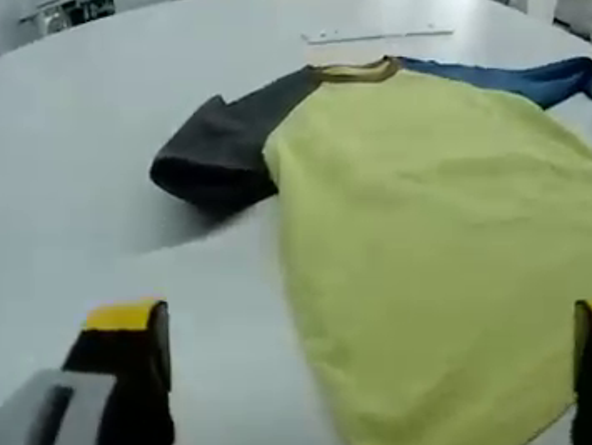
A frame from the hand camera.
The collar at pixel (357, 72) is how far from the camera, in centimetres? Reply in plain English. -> Maybe 40.9 cm.
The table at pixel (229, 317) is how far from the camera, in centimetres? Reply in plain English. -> Maybe 20.6 cm.
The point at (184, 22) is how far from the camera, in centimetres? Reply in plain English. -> Maybe 67.7 cm.
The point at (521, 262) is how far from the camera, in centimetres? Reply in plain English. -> Maybe 20.7 cm.
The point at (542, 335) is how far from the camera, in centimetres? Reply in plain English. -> Maybe 16.8 cm.
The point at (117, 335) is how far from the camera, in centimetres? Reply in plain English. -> Maybe 8.7 cm.
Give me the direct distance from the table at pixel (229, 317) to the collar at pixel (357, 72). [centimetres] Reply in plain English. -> My estimate is 33.9 cm.
